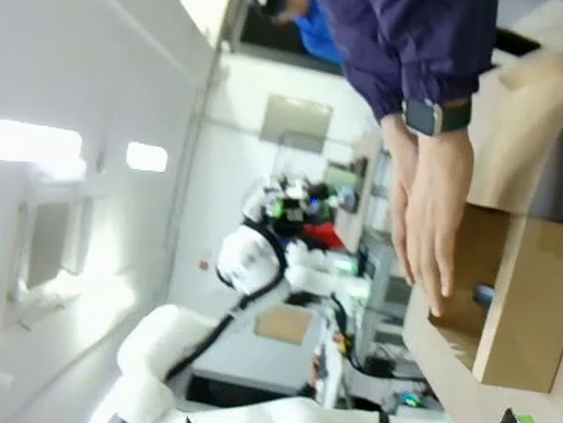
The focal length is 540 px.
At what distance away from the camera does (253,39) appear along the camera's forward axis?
6.214 metres

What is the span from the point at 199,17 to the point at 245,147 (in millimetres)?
1654

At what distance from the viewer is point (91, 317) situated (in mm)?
4010

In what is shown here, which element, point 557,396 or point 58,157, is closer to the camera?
point 557,396

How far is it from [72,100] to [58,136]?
23.8 cm

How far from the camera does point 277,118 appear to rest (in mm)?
6179

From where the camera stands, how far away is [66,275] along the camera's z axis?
3452mm

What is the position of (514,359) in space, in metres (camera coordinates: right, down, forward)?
(0.240, 0.151, 0.512)

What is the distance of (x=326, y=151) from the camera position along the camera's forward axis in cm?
614.5

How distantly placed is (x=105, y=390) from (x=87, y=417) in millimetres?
420

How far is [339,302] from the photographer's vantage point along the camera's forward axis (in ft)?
8.832

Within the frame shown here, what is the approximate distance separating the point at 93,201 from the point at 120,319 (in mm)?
1407

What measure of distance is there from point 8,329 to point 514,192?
2910 millimetres

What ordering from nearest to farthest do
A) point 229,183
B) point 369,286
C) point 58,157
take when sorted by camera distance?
point 369,286, point 58,157, point 229,183

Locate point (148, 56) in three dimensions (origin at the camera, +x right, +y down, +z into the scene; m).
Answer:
(-1.076, -1.249, 4.174)

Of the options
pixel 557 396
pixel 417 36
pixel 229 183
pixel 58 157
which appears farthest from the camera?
pixel 229 183

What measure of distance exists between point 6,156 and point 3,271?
61.3cm

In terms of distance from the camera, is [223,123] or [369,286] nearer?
[369,286]

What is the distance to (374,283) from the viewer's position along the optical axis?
2388mm

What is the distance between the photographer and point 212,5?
20.017ft

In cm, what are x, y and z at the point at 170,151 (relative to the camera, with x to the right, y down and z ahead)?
(-112.5, -61.4, 544.4)

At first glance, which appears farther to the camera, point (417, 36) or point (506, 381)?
point (506, 381)

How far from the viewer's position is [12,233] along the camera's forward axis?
8.801 ft
